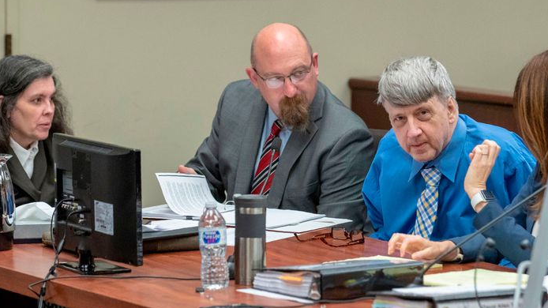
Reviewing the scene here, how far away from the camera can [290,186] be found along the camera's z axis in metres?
7.36

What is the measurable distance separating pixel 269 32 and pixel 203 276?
2973mm

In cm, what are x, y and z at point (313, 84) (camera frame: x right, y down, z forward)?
(16, -27, 763)

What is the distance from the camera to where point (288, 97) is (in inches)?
295

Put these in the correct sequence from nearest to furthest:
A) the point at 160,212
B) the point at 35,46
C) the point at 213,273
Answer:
1. the point at 213,273
2. the point at 160,212
3. the point at 35,46

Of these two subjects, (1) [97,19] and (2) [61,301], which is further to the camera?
(1) [97,19]

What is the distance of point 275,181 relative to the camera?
7387 mm

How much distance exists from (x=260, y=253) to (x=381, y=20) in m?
6.49

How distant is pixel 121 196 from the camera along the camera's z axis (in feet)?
16.9

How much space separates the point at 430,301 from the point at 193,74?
6.56 metres

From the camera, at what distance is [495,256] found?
5724mm

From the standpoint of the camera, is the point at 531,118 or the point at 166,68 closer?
the point at 531,118

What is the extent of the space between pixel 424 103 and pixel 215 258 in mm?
1433

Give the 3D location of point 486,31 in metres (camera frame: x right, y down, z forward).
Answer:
(1.18, -0.68, 10.84)

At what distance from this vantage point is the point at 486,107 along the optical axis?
9873mm

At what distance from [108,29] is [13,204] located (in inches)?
158

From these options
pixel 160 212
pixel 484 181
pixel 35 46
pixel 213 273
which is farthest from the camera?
pixel 35 46

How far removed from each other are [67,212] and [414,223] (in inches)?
53.2

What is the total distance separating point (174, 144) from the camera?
1058cm

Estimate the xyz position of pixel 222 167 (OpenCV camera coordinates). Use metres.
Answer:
(-0.21, 0.06, 7.96)

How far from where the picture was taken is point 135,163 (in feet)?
16.7

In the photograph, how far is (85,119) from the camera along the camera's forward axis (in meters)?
9.90

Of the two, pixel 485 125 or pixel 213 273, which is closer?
pixel 213 273
